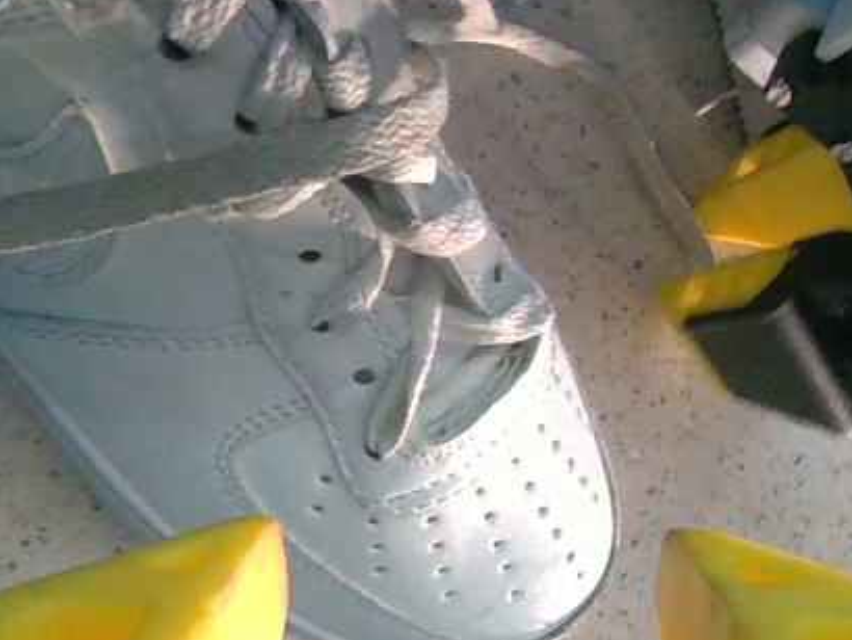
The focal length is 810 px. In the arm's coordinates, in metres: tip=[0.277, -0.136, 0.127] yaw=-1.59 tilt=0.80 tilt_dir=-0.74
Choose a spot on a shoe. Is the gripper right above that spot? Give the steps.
Shoe: at (98, 23)
Going straight down, the gripper lands at: (275, 491)
Gap right in the picture ≈ -0.038 m
Gap up in the picture ≈ 0.065 m
Picture right, in the arm's axes = (cos(yaw), sin(yaw)) = (cos(-1.59), sin(-1.59)) = (-0.019, -1.000)
Picture up, in the arm's axes = (-sin(yaw), cos(yaw)) = (1.000, -0.019)
Move = gap right × picture right + gap up × picture up = -0.038 × (-0.019, -1.000) + 0.065 × (1.000, -0.019) = (0.066, 0.037) m
Goal = tip + move = (0.277, -0.136) + (0.066, 0.037) = (0.343, -0.099) m
Length of the move = √(0.066² + 0.037²) = 0.076 m
Lined up (within 0.02 m)? 0.076 ≥ 0.02, so no
